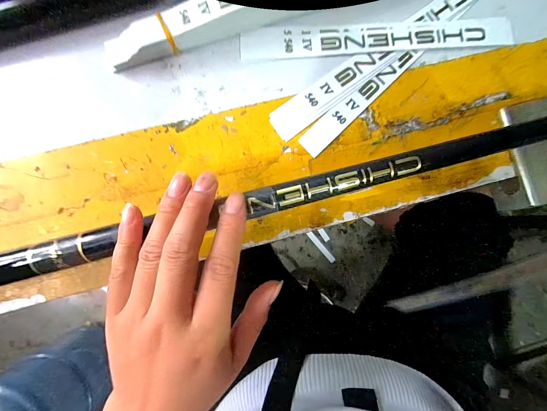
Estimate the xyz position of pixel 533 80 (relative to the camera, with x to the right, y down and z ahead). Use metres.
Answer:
(0.221, -0.106, 0.222)

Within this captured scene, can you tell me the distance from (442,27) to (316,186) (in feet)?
0.61

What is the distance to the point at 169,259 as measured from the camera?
141 millimetres

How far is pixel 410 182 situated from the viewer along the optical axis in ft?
0.70

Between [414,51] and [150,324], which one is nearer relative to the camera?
[150,324]

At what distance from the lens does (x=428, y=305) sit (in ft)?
0.49

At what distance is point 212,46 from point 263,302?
205 millimetres

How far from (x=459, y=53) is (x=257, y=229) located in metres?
0.23

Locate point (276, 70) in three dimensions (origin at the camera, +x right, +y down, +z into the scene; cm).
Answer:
(0.2, -11.2, 21.8)

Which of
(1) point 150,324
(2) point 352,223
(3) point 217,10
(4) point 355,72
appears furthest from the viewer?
(2) point 352,223

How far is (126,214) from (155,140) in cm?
8.0

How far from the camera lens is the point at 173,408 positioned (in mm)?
151

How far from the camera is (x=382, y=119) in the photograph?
0.713 feet

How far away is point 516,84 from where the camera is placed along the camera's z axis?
8.73 inches

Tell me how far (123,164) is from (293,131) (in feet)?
0.45

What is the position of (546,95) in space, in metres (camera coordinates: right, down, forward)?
(0.228, -0.092, 0.219)

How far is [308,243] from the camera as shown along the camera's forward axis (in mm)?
929

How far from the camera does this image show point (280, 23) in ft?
0.72

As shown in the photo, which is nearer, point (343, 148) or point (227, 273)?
point (227, 273)

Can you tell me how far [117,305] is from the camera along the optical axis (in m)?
0.15

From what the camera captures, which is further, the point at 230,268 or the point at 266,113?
the point at 266,113

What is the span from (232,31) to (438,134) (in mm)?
190

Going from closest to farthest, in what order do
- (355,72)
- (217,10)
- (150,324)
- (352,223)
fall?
(150,324) → (217,10) → (355,72) → (352,223)
